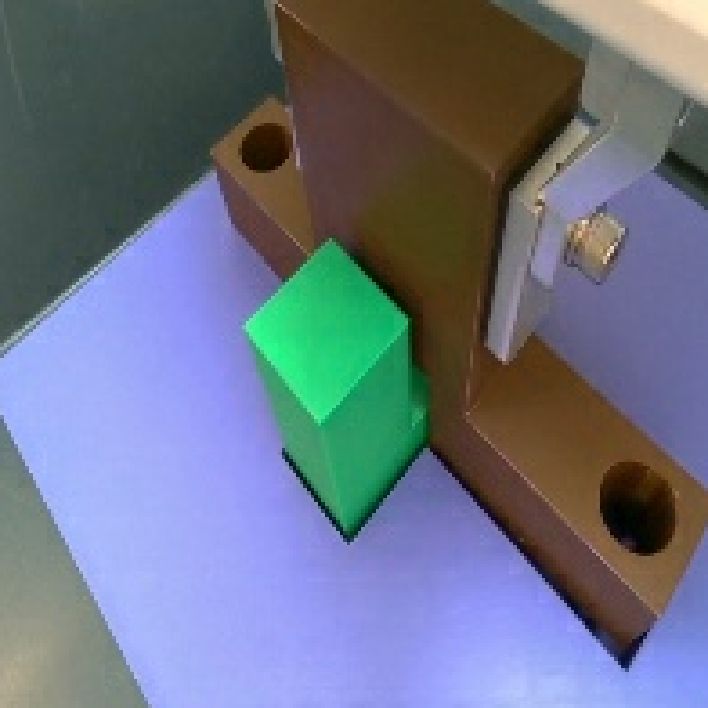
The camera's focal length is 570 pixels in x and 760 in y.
What is the depth value of the surface at (186, 232)? Roughly is fine. -> 23cm
nearer the camera? the surface at (608, 391) or the surface at (702, 673) -> the surface at (702, 673)
Could you tell me how far apart the surface at (475, 81) and the surface at (258, 630) really are? Roughly is fine. -> 13cm
what depth is the surface at (438, 81) at
Roughly is fine. -> 11cm
Find out if the surface at (475, 81) is farther than 4.3cm from the camera -> yes
